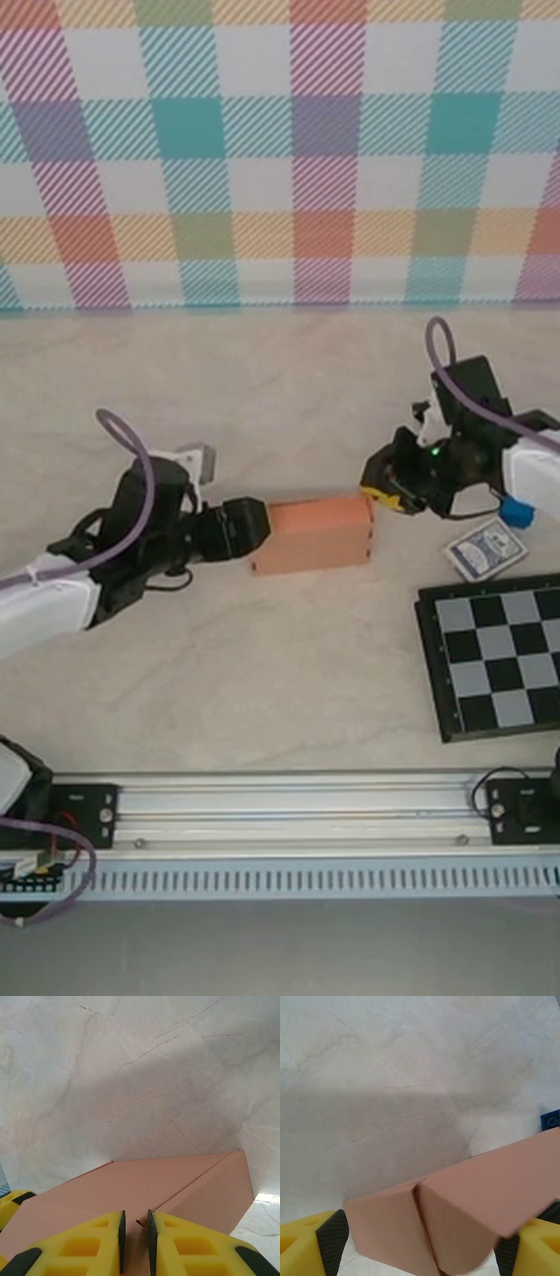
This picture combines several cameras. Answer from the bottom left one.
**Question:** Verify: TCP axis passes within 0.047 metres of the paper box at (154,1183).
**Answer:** Yep

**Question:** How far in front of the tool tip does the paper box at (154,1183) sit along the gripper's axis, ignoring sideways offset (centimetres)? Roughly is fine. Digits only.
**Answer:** 5

